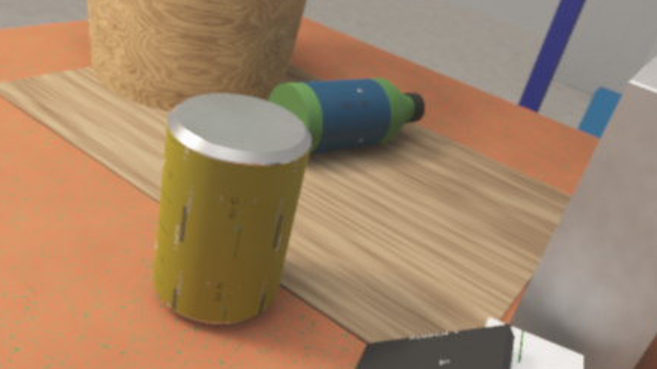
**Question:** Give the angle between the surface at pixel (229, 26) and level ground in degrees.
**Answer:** 86

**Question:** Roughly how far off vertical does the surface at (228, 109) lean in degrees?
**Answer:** 90

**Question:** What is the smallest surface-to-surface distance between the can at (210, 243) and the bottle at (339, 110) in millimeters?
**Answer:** 130

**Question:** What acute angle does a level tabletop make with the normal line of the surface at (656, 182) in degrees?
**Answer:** 0

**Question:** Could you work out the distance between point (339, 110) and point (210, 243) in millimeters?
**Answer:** 234

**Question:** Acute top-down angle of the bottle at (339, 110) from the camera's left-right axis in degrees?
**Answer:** 37

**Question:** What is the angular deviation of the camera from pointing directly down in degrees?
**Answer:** 61

